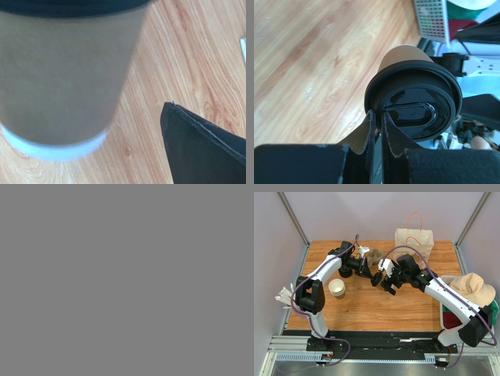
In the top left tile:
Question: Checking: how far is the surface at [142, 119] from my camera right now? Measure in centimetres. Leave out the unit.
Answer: 38.0

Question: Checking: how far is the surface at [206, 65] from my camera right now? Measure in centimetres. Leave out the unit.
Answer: 39.7

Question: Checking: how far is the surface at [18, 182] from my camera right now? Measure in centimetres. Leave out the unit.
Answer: 34.7

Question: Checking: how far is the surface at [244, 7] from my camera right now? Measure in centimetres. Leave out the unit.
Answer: 40.4

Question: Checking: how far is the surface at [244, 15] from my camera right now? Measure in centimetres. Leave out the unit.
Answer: 40.5

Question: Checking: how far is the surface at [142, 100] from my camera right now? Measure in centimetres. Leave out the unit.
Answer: 37.8

